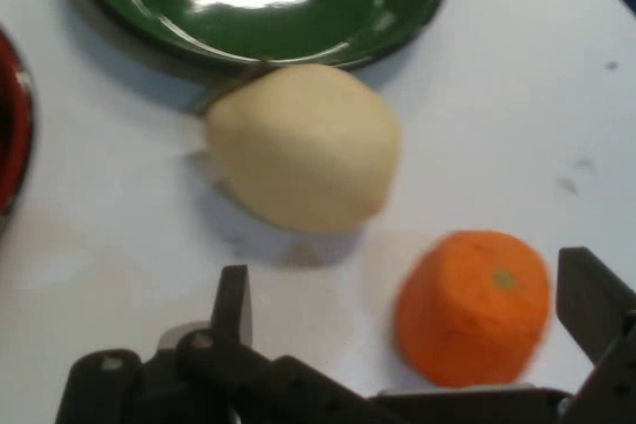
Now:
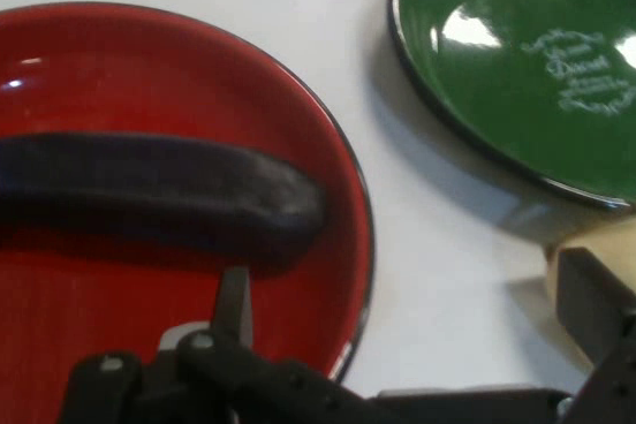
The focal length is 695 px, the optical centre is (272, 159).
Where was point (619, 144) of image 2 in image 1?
[295, 30]
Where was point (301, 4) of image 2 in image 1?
out of view
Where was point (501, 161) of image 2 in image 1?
[170, 50]
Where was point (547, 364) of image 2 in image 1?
[217, 215]
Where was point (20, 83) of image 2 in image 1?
out of view
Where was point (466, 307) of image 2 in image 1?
[147, 180]
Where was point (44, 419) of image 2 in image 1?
out of view
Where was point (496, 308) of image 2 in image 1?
[174, 177]
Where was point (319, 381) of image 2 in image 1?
on the gripper
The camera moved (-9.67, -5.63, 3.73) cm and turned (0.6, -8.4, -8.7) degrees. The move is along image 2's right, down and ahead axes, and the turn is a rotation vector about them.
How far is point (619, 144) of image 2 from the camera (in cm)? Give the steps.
Match in image 1: (295, 30)
Lens distortion: small
Corrected for the turn = (295, 30) rotated by (-0.6, 8.4, 8.7) degrees = (417, 48)
Disparity in x = 417 - 619 = -202 px
Pixels from centre = 417 - 272 = 145 px
Depth = (focal length * move right - pixels from centre * move ahead) / disparity = (695 * (-9.67) - 145 * 3.73) / (-202) = (-6720.65 - 540.85) / (-202) = -7261.5 / (-202) = 35.9 cm
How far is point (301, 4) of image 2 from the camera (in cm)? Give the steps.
Match in image 1: out of view, so can't triangulate
Depth by eye ~ 41.5 cm
